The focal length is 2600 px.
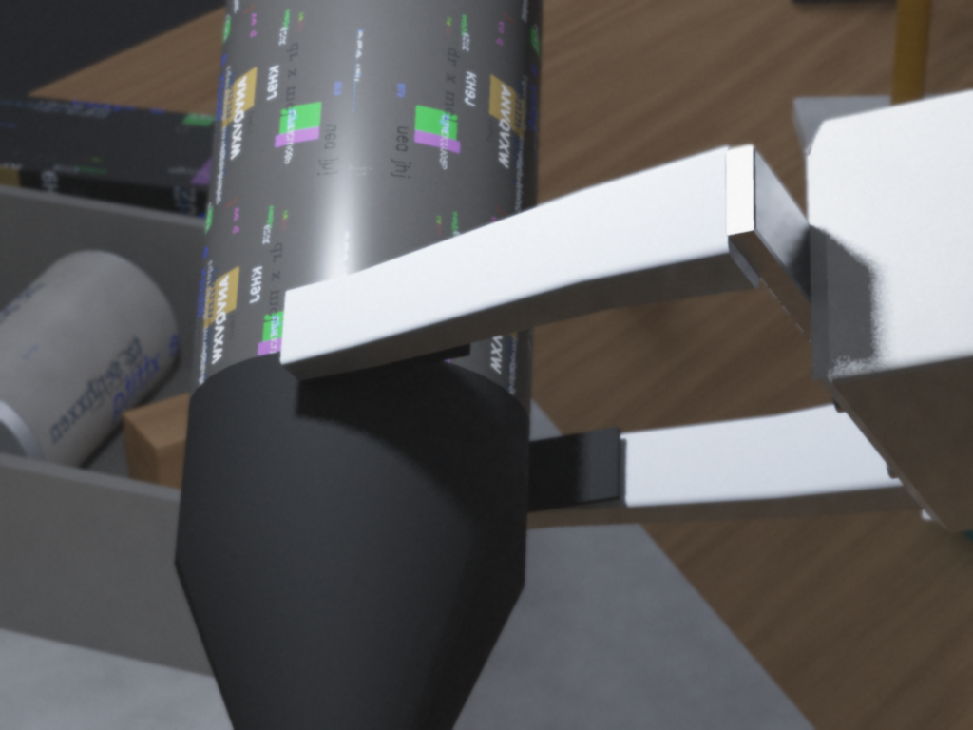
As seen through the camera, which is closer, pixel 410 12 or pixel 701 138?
pixel 410 12

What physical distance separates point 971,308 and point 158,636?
1.731 feet

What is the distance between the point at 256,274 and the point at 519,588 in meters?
0.088

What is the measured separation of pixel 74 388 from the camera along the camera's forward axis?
1.026 metres

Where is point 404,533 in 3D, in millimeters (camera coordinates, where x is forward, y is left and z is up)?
(530, 17, -34)

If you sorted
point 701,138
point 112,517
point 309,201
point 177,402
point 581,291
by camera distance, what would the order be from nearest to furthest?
point 581,291
point 309,201
point 112,517
point 177,402
point 701,138

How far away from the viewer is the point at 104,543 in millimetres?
937

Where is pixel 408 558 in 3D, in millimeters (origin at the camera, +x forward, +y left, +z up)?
(530, 16, -39)

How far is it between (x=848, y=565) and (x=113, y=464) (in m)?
0.303

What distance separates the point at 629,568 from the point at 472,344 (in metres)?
0.463

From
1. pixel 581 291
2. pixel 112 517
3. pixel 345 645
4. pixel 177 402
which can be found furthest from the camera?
pixel 177 402

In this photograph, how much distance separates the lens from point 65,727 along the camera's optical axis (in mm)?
925

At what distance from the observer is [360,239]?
1.823 ft

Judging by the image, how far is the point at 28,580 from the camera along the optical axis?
95.9cm

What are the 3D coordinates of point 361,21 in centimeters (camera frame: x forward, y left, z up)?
(58.0, 2.8, 7.7)

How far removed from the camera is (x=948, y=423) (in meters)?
0.499

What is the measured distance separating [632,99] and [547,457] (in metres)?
0.804

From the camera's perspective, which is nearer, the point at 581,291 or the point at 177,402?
the point at 581,291

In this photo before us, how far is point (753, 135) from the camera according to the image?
1343mm

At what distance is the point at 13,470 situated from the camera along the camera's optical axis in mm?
936

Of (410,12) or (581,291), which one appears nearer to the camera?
(581,291)

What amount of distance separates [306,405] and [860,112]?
83.5 centimetres

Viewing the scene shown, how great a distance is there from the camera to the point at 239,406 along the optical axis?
547 millimetres
